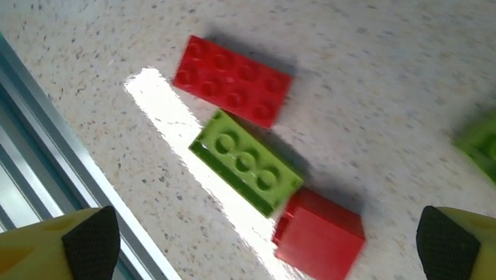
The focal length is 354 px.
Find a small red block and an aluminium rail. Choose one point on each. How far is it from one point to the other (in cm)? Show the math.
Small red block: pixel (319, 237), depth ≈ 17.9 cm
Aluminium rail: pixel (55, 173), depth ≈ 24.9 cm
Difference in the image plane ≈ 17.8 cm
Depth difference = 24.9 − 17.9 = 7.0 cm
Total distance = √(difference in the image plane² + depth difference²) = √(17.8² + 7.0²) = 19.1 cm
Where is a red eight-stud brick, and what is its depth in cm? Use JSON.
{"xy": [232, 81], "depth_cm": 19.7}
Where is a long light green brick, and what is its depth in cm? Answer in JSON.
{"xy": [244, 160], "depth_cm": 20.8}
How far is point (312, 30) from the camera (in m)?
0.21
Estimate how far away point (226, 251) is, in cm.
22.2
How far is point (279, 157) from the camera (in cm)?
20.3
